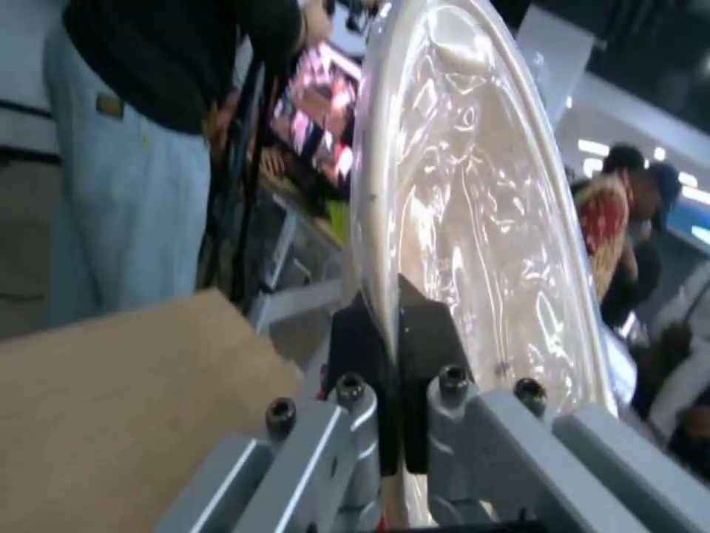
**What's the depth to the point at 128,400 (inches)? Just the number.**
15.9

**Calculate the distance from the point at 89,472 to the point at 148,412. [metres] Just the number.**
0.076

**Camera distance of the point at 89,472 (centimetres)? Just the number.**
33.3

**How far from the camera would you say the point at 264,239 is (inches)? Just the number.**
67.6

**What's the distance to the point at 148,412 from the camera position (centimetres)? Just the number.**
40.6

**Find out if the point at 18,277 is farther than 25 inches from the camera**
yes

